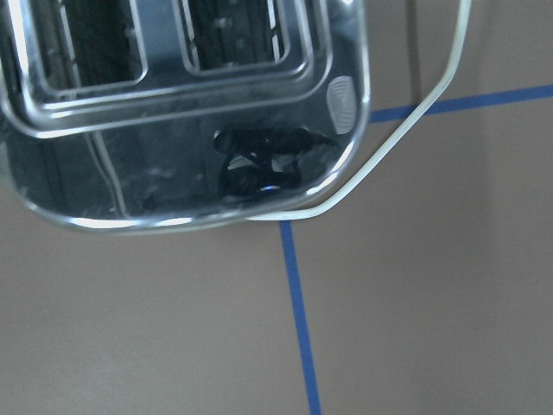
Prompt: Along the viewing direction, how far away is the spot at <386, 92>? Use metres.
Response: 0.329 metres.

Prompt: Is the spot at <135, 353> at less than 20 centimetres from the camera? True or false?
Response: False.

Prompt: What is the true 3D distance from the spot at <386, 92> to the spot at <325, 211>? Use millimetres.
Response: 109 millimetres.

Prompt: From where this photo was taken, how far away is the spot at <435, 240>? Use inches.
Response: 13.5 inches.

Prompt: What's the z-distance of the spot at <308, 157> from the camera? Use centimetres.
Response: 15.3 centimetres.

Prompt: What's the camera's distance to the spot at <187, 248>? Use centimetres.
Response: 34.1 centimetres.

